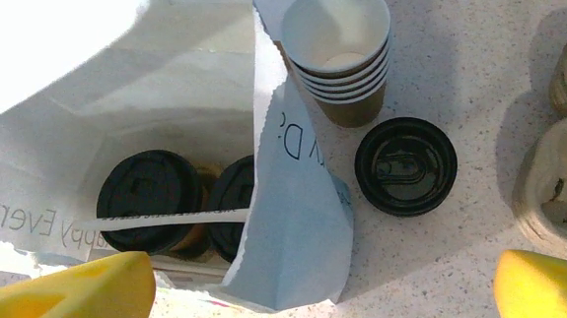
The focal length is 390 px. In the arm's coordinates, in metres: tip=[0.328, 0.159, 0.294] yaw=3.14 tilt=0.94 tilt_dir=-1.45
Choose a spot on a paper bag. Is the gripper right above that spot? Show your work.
Paper bag: at (172, 87)
Where the gripper would land: (377, 308)
Offset right in the image ≈ -0.130 m
Offset up in the image ≈ 0.144 m
Image right, in the arm's axes = (cos(yaw), sin(yaw)) = (cos(3.14), sin(3.14)) = (-1.000, 0.002)
Image up, in the arm's axes = (-sin(yaw), cos(yaw)) = (-0.002, -1.000)
Move = offset right × image right + offset up × image up = -0.130 × (-1.000, 0.002) + 0.144 × (-0.002, -1.000) = (0.130, -0.144) m
New position = tip + move = (0.328, 0.159) + (0.130, -0.144) = (0.458, 0.015) m
Distance to move = √(0.130² + (-0.144)²) = 0.194 m
Lined up (within 0.02 m)? 0.194 ≥ 0.02, so no
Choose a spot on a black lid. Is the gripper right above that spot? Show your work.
Black lid: at (406, 163)
Where the gripper would land: (377, 308)
Offset right in the image ≈ 0.038 m
Offset up in the image ≈ 0.122 m
Image right, in the arm's axes = (cos(yaw), sin(yaw)) = (cos(3.14), sin(3.14)) = (-1.000, 0.002)
Image up, in the arm's axes = (-sin(yaw), cos(yaw)) = (-0.002, -1.000)
Move = offset right × image right + offset up × image up = 0.038 × (-1.000, 0.002) + 0.122 × (-0.002, -1.000) = (-0.038, -0.122) m
New position = tip + move = (0.328, 0.159) + (-0.038, -0.122) = (0.290, 0.037) m
Distance to move = √((-0.038)² + (-0.122)²) = 0.128 m
Lined up (within 0.02 m)? 0.128 ≥ 0.02, so no
